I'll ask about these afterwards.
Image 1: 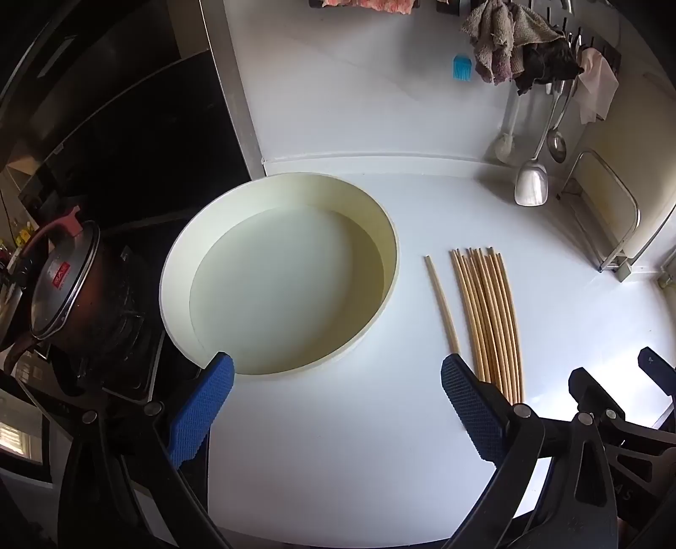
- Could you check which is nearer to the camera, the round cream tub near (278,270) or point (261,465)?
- Point (261,465) is closest.
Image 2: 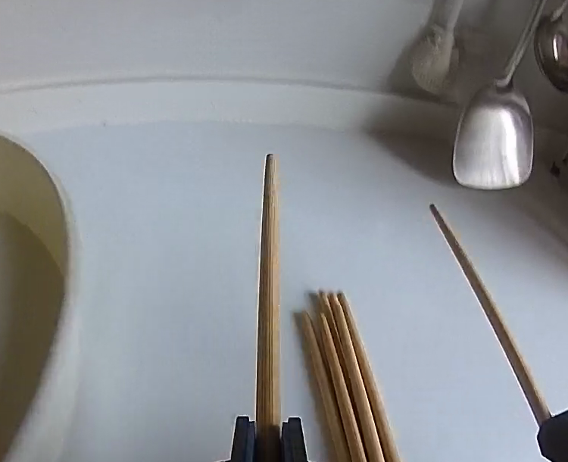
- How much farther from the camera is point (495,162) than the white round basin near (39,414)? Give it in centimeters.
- The gap is 25.3 cm.
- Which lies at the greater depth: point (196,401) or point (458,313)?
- Point (458,313) is more distant.
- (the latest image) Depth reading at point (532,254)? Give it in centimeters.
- That's 35.8 cm.
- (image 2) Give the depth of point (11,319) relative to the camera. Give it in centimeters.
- Depth: 20.6 cm.
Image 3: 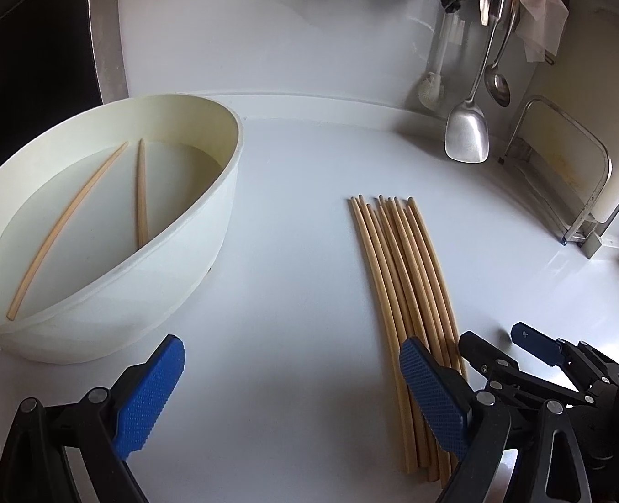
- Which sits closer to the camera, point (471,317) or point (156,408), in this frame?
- Point (156,408) is closer to the camera.
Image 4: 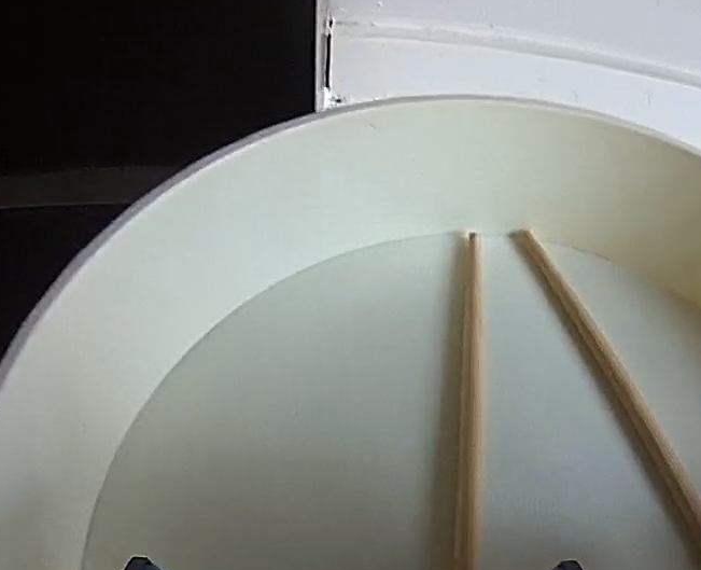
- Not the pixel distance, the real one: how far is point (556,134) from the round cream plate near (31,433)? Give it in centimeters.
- About 18.4 cm.
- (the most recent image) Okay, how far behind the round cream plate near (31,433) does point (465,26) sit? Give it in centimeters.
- It's 17.5 cm deeper.
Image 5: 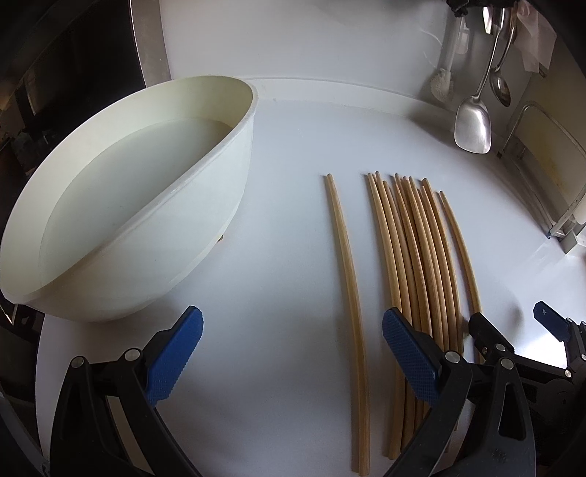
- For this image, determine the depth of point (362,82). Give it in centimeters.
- Roughly 29.0 cm from the viewpoint.
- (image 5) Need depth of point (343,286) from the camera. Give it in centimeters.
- 14.6 cm or so.
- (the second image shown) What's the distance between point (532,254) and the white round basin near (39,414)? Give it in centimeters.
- About 37.5 cm.
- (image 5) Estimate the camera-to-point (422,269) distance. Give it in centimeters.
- Somewhere near 14.6 cm.
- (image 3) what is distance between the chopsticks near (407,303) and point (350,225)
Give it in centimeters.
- 8.9 cm or so.
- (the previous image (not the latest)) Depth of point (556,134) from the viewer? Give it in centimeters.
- About 21.5 cm.
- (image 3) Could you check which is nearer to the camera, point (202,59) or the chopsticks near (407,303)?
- Should be the chopsticks near (407,303).
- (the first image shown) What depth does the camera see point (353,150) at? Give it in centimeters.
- 44.1 cm.
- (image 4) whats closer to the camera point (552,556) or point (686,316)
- Point (552,556) is closer.
